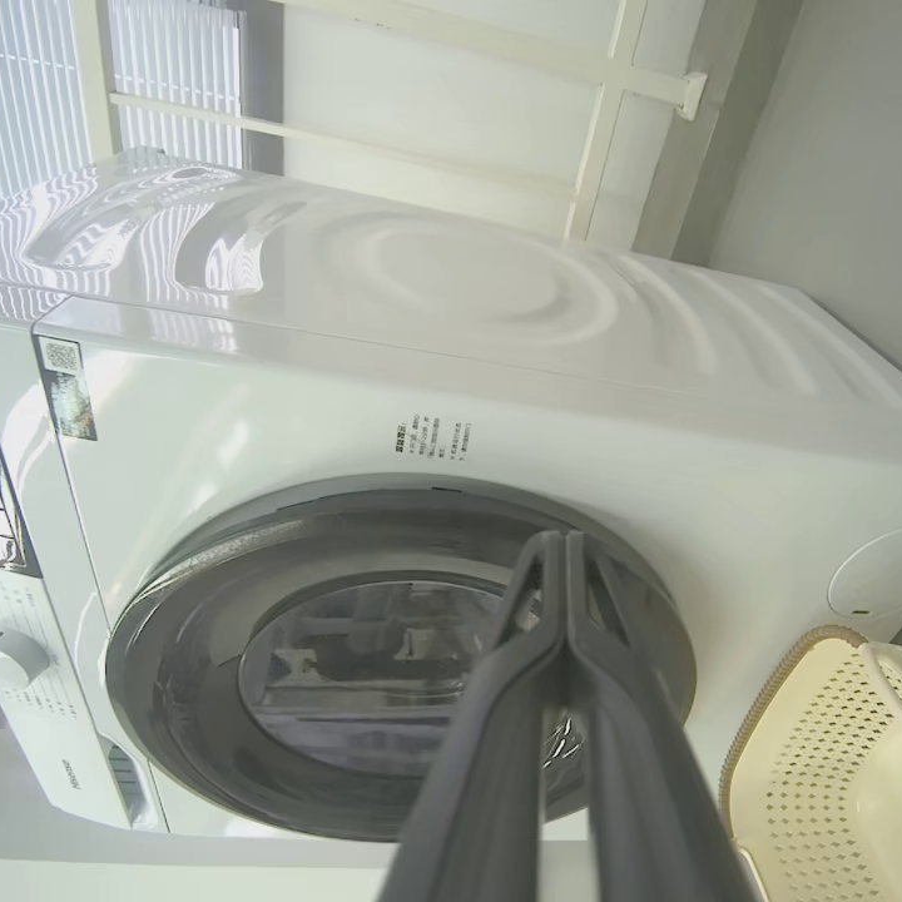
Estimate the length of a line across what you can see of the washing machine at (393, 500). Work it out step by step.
True span ≈ 68.8 cm
Edge pixels: (326, 837), (451, 216)
Apparent span = sqrt((451 - 326)^2 + (837 - 216)^2) = 633 px
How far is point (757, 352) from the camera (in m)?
0.593
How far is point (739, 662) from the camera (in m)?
0.582
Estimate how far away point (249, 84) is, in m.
1.142
